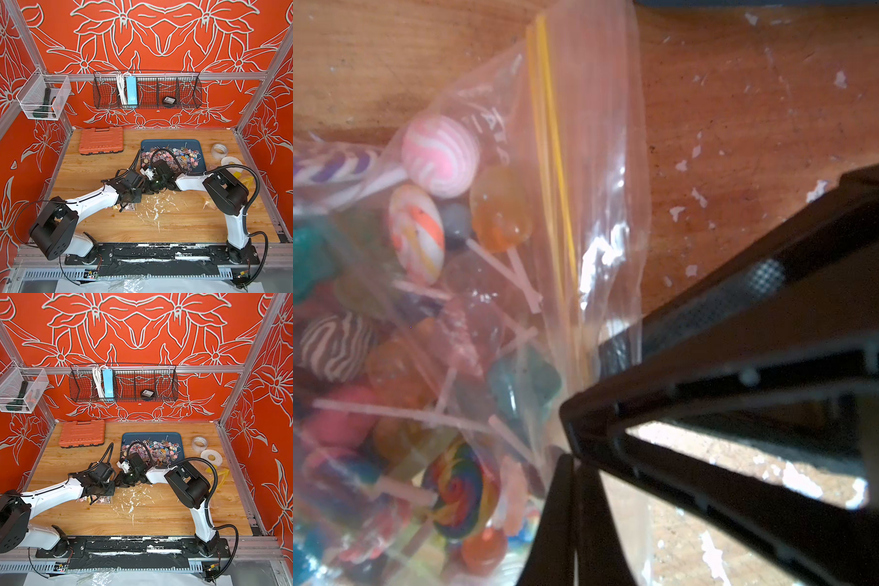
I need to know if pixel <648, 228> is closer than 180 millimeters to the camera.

Yes.

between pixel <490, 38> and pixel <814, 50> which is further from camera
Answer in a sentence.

Pixel <814, 50> is deeper.

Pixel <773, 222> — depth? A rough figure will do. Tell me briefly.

Somewhere near 142 millimeters.

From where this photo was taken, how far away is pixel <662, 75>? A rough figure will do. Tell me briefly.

Roughly 126 millimeters.

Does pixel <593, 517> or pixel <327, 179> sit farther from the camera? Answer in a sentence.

Pixel <327, 179> is further.

